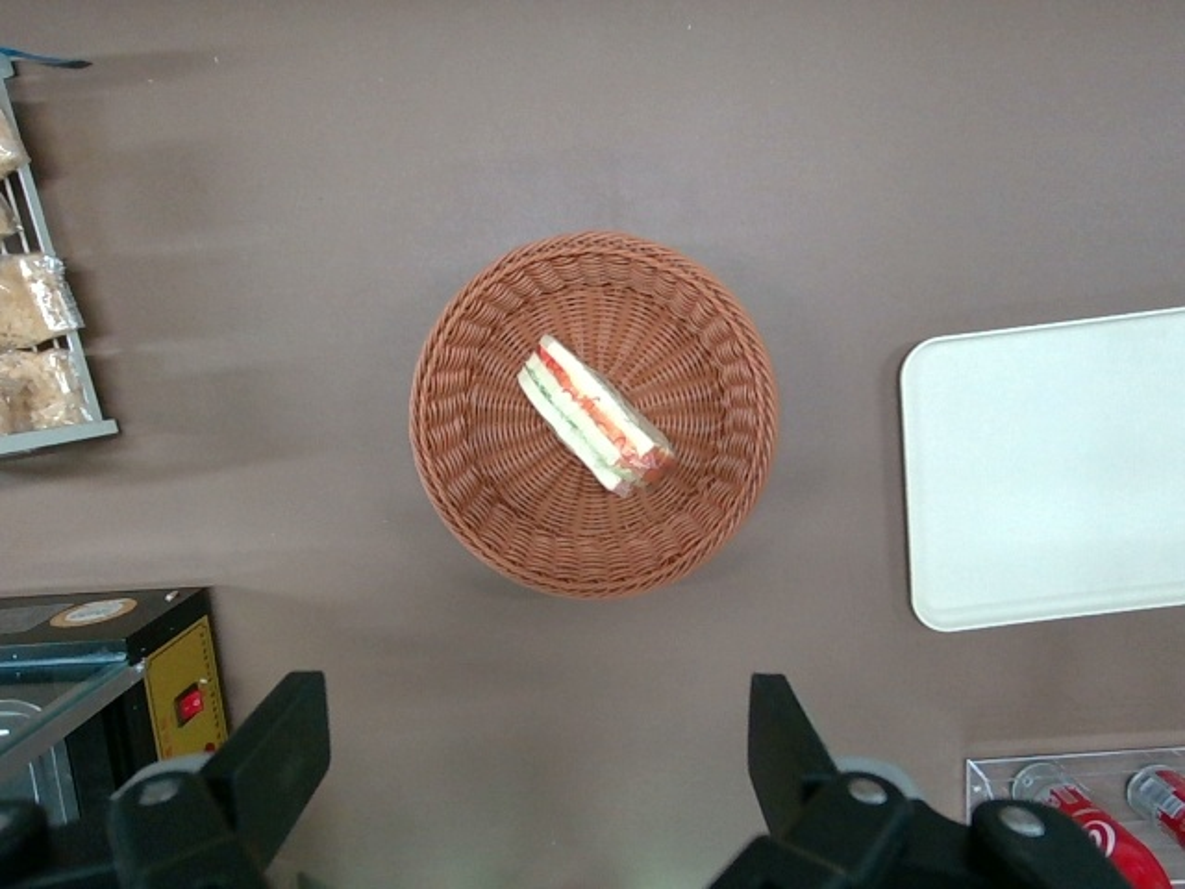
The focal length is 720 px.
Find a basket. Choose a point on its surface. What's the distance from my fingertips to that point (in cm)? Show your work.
Where the fingertips would meet: at (544, 684), depth: about 16.3 cm
Basket: at (463, 500), depth: about 60.1 cm
Forward = object depth - fingertip depth = 60.1 - 16.3 = 43.8 cm
Right of the fingertips: about -10.0 cm
Down from the fingertips: about -1.3 cm
Straight-line distance = sqrt(forward^2 + right^2 + down^2) = sqrt(43.8^2 + (-10.0)^2 + (-1.3)^2) = 44.9 cm
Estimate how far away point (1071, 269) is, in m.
0.601
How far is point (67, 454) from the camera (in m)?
0.638
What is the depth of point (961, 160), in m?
0.588
